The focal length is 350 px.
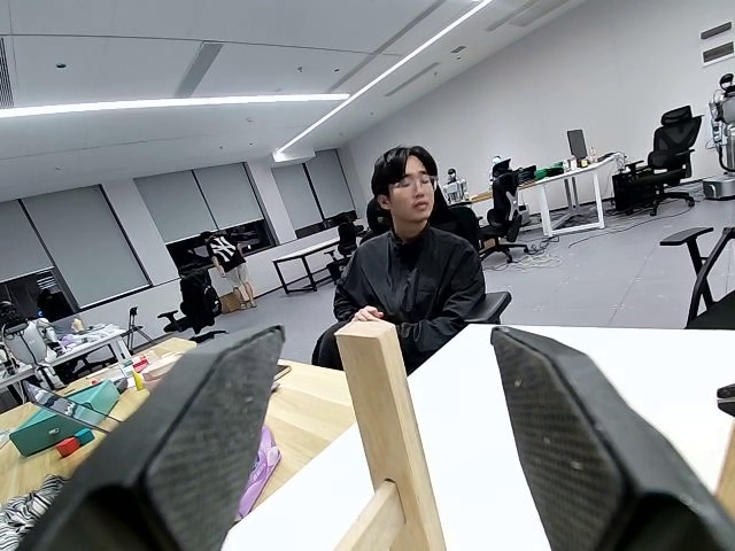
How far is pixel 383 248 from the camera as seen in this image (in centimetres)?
105.2

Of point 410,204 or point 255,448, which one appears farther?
point 410,204

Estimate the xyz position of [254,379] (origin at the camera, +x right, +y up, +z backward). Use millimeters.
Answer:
(-29, -18, -81)

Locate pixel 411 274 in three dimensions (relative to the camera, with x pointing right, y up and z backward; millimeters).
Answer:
(96, 81, -1018)

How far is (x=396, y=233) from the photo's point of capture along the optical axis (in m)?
1.048

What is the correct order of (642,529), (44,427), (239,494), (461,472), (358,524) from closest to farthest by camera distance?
(642,529) < (239,494) < (358,524) < (461,472) < (44,427)

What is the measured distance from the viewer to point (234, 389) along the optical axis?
0.072 metres

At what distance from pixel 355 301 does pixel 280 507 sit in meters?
0.699

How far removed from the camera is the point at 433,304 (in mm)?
1008

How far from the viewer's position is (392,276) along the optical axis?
1.032m

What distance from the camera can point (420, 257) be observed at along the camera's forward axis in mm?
1018

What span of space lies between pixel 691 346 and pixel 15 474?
4.341ft

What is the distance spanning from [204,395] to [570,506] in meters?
0.067

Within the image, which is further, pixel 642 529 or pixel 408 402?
pixel 408 402

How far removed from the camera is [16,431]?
2.786ft

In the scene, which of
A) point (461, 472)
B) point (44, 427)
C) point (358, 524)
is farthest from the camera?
point (44, 427)

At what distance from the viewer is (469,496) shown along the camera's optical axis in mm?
356

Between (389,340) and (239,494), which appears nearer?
(239,494)

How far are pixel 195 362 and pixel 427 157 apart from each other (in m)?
1.035

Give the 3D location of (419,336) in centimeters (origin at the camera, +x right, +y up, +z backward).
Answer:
(11.2, -9.5, -95.4)

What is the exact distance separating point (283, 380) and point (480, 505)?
0.590m

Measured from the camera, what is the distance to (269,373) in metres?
0.090

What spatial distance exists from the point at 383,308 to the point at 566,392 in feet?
3.187
